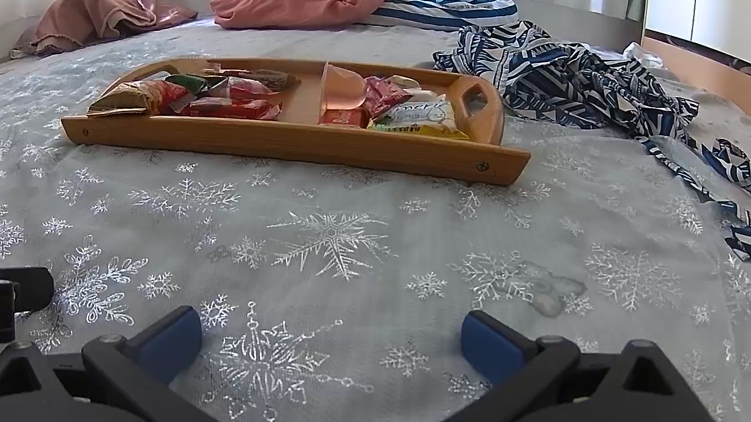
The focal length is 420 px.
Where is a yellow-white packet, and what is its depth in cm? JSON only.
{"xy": [420, 117], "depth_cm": 30.7}
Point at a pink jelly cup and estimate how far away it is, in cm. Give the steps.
Pixel: (344, 86)
Endpoints: (322, 93), (365, 95)
Size in the image = √((365 − 322)² + (95 − 93)²) = 43 px
Actual size ≈ 3.5 cm
Distance = focal length × actual size / size in the image = 420 × 3.5 / 43 = 34.2 cm
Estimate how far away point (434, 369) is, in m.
0.14
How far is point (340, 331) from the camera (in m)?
0.15
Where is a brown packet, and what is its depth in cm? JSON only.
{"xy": [125, 100], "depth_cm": 30.8}
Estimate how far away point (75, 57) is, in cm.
88.9
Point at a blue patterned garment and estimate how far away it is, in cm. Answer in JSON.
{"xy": [591, 86], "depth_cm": 41.9}
